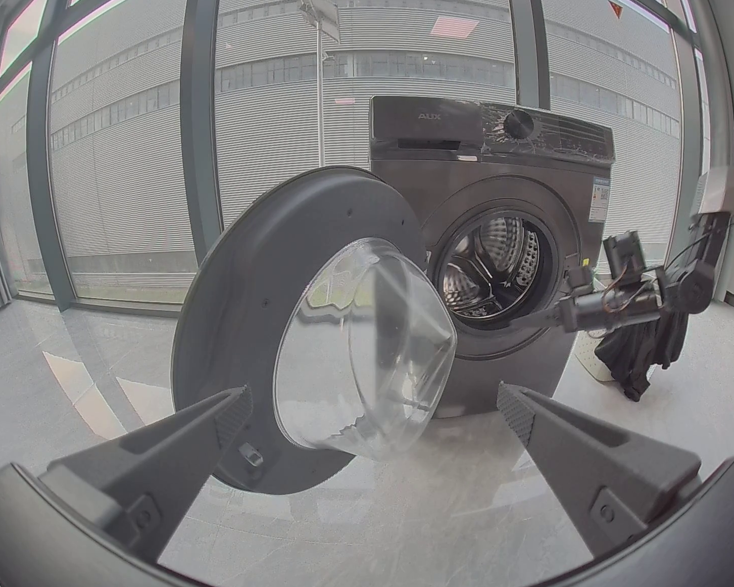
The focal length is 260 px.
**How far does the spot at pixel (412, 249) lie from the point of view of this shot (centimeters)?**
41.4cm

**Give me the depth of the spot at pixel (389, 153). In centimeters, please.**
43.1cm

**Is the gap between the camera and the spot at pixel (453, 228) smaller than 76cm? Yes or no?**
Yes

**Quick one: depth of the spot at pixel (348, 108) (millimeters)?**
913mm

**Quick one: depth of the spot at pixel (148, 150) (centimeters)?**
94.1cm

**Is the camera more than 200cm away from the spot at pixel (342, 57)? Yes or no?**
No

